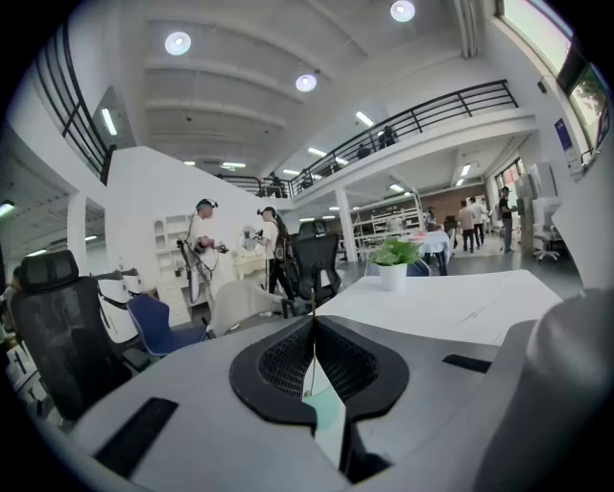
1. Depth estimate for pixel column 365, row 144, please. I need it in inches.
141.4 in from the camera.
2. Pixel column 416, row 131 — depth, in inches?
96.6 in from the camera.
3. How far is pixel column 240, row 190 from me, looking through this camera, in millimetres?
The depth is 3083 mm.
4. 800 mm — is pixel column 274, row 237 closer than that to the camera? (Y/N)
N
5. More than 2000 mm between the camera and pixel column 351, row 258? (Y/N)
Y
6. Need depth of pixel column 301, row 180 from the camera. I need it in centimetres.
Approximately 567.1 cm.
